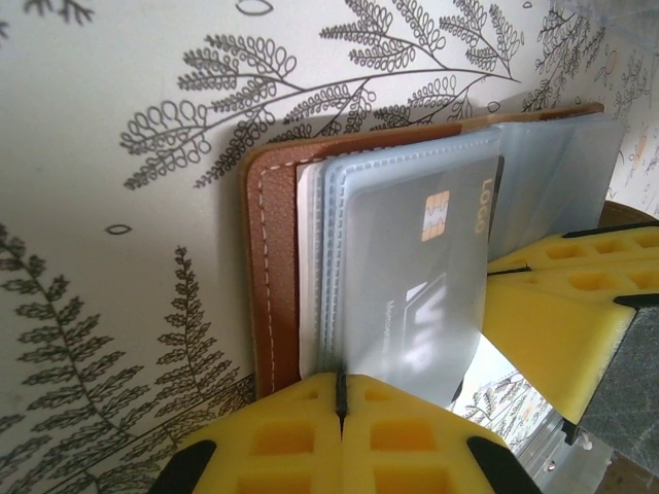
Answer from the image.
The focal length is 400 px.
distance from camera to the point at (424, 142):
8.7 centimetres
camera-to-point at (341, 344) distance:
8.8 centimetres
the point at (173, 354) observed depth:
7.2 centimetres
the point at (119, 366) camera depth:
6.6 centimetres
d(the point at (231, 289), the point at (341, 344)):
2.8 centimetres
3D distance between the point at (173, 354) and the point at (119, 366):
0.9 centimetres
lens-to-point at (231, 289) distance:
7.5 centimetres
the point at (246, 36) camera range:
6.2 centimetres
